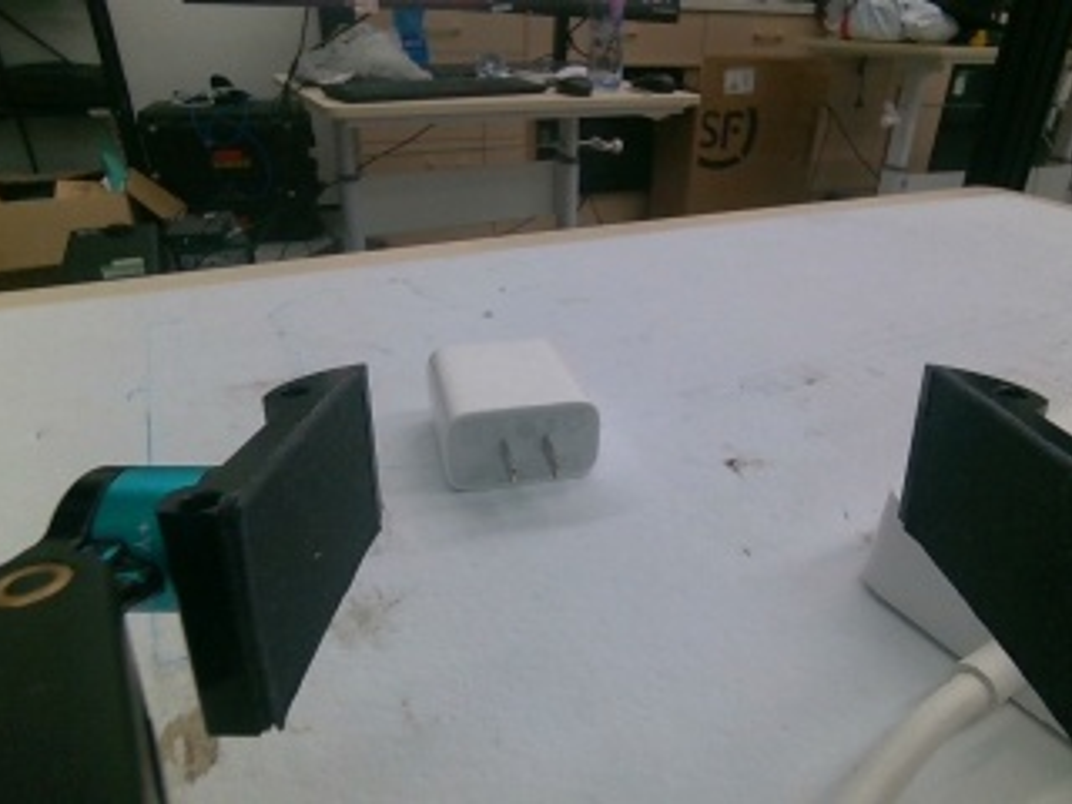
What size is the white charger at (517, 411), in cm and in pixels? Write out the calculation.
Real size ≈ 4.5 cm
Endpoints: (437, 422), (590, 402)
Size in the image = √((590 − 437)² + (422 − 402)²) = 154 px
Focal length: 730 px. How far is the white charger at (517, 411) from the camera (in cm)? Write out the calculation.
Depth = focal length × real size ÷ size in the image = 730 × 4.5 ÷ 154 = 21.3 cm
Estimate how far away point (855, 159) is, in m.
2.741
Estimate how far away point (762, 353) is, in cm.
32.1
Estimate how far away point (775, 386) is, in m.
0.291
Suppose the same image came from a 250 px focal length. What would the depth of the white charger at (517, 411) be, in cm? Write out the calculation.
Depth = focal length × real size ÷ size in the image = 250 × 4.5 ÷ 154 = 7.3 cm
